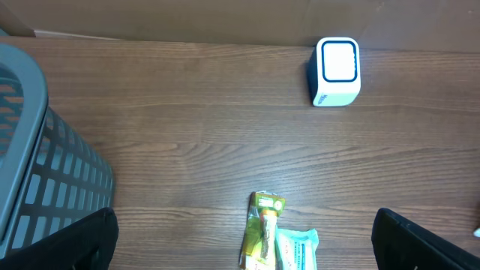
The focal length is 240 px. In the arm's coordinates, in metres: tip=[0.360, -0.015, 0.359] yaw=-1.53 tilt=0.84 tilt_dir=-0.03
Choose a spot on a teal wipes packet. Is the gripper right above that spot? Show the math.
Teal wipes packet: pixel (295, 243)
Going straight down, the gripper lands at: (224, 230)
Gap right in the picture ≈ 0.118 m
Gap up in the picture ≈ -0.021 m
Picture right, in the arm's axes = (cos(yaw), sin(yaw)) = (cos(-1.53), sin(-1.53)) = (0.041, -0.999)
Picture up, in the arm's axes = (-sin(yaw), cos(yaw)) = (0.999, 0.041)
Move = gap right · picture right + gap up · picture up = 0.118 · (0.041, -0.999) + (-0.021) · (0.999, 0.041) = (-0.016, -0.119) m
Target = tip + move = (0.360, -0.015) + (-0.016, -0.119) = (0.344, -0.134) m
Length of the move = √((-0.016)² + (-0.119)²) = 0.120 m
Lined up (within 0.02 m)? 0.120 ≥ 0.02, so no
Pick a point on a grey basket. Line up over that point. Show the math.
Grey basket: pixel (57, 182)
Going straight down, the gripper lands at: (224, 230)
Gap right in the picture ≈ -0.184 m
Gap up in the picture ≈ 0.044 m
Picture right, in the arm's axes = (cos(yaw), sin(yaw)) = (cos(-1.53), sin(-1.53)) = (0.041, -0.999)
Picture up, in the arm's axes = (-sin(yaw), cos(yaw)) = (0.999, 0.041)
Move = gap right · picture right + gap up · picture up = -0.184 · (0.041, -0.999) + 0.044 · (0.999, 0.041) = (0.036, 0.186) m
Target = tip + move = (0.360, -0.015) + (0.036, 0.186) = (0.396, 0.171) m
Length of the move = √(0.036² + 0.186²) = 0.189 m
Lined up to begin with (within 0.02 m)? 0.189 ≥ 0.02, so no
